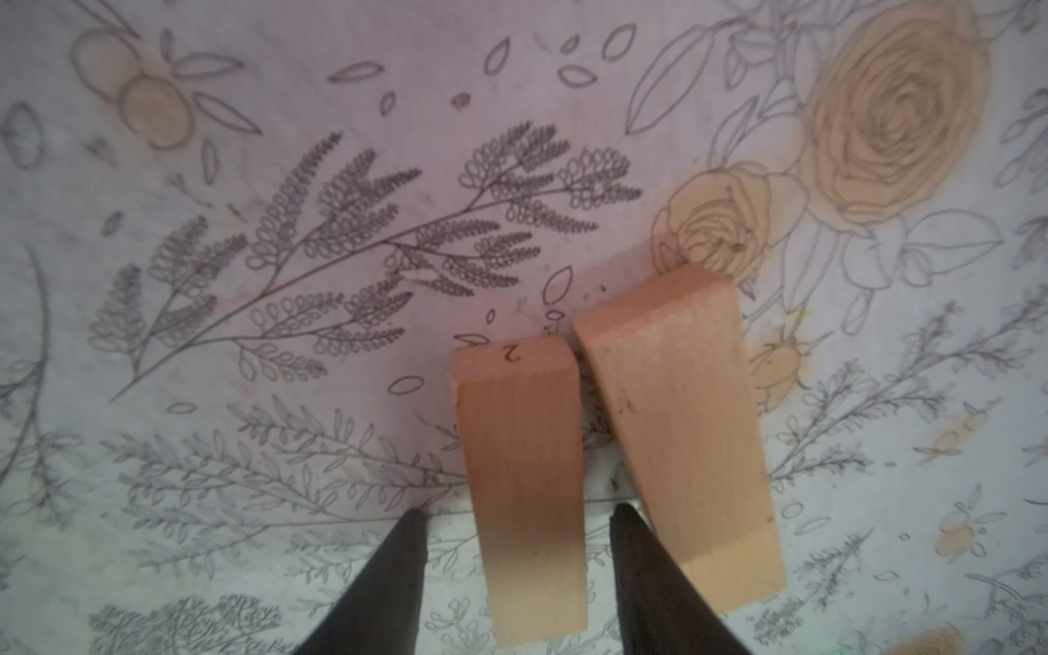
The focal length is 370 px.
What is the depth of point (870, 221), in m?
0.08
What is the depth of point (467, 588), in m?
0.11
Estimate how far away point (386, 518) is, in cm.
9.8
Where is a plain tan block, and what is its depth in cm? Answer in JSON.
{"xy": [664, 342], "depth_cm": 7.0}
